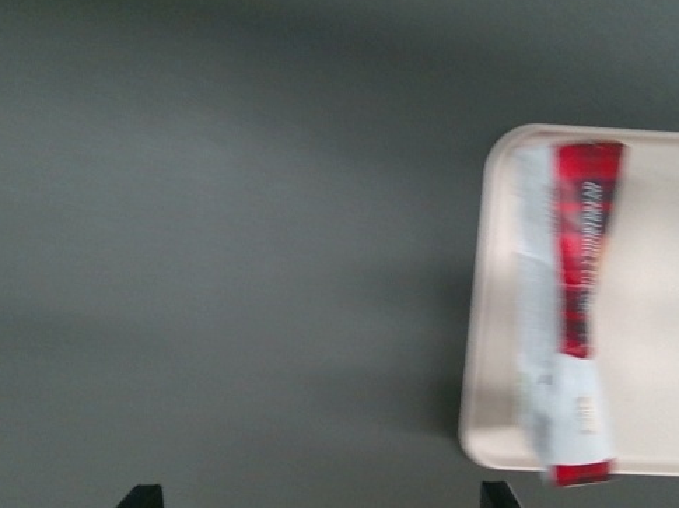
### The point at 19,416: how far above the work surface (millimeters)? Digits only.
0

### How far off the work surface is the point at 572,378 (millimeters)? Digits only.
101

